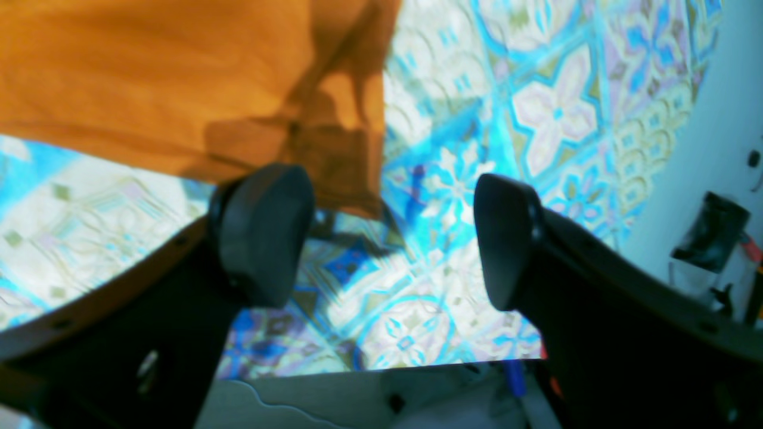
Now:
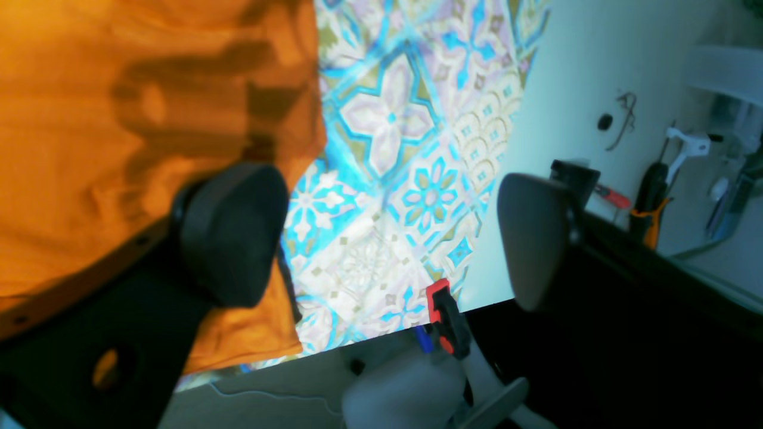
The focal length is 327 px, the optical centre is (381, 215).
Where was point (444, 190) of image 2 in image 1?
[590, 205]
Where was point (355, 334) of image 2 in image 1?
[466, 353]
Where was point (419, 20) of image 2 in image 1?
[608, 10]
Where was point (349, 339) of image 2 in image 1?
[458, 357]
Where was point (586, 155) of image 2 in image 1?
[734, 192]
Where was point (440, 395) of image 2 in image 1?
out of view
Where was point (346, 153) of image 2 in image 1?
[507, 145]
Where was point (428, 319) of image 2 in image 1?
[538, 353]
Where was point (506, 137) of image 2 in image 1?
[667, 154]
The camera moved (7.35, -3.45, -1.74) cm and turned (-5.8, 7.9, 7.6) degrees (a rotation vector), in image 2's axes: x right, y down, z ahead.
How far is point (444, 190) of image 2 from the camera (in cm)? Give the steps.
Match in image 1: (590, 205)
Lens distortion: small
Corrected for the turn = (590, 205) rotated by (5.8, -7.9, -7.6) degrees = (528, 151)
Shift in x = 528 - 444 = 84 px
Pixels from centre = 528 - 381 = 147 px
Depth = (focal length * move right - pixels from centre * move ahead) / shift = (327 * 7.35 - 147 * (-1.74)) / 84 = (2403.45 - (-255.78)) / 84 = 2659.23 / 84 = 31.7 cm
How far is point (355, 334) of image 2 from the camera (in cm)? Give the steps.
Match in image 1: (466, 353)
Lens distortion: small
Corrected for the turn = (466, 353) rotated by (5.8, -7.9, -7.6) degrees = (431, 304)
Shift in x = 431 - 355 = 76 px
Pixels from centre = 431 - 381 = 50 px
Depth = (focal length * move right - pixels from centre * move ahead) / shift = (327 * 7.35 - 50 * (-1.74)) / 76 = (2403.45 - (-87)) / 76 = 2490.45 / 76 = 32.8 cm
